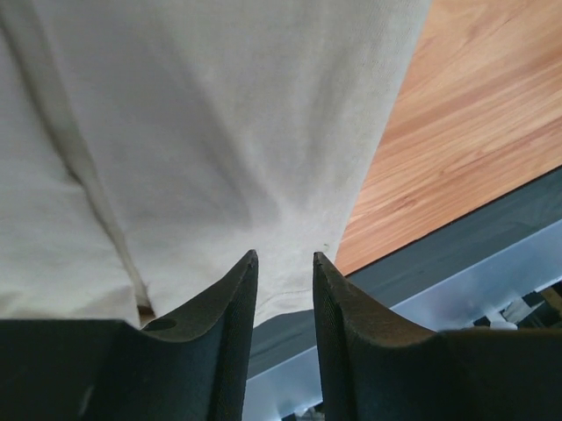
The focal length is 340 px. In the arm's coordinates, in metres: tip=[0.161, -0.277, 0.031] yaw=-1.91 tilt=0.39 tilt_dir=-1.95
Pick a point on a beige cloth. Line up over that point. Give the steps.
Beige cloth: pixel (217, 124)
Going straight down, the gripper lands at: (264, 216)
Error right in the image ≈ -0.014 m
Error up in the image ≈ 0.058 m
Image right, in the arm's axes = (cos(yaw), sin(yaw)) = (cos(-1.91), sin(-1.91)) = (-0.333, -0.943)
Image up, in the arm's axes = (-sin(yaw), cos(yaw)) = (0.943, -0.333)
Move = error right * image right + error up * image up = -0.014 * (-0.333, -0.943) + 0.058 * (0.943, -0.333) = (0.059, -0.006) m
Target = tip + move = (0.161, -0.277) + (0.059, -0.006) = (0.220, -0.283) m
Distance to move = sqrt(0.059^2 + (-0.006)^2) = 0.059 m
Lined up before the move (within 0.02 m)? 0.059 >= 0.02, so no
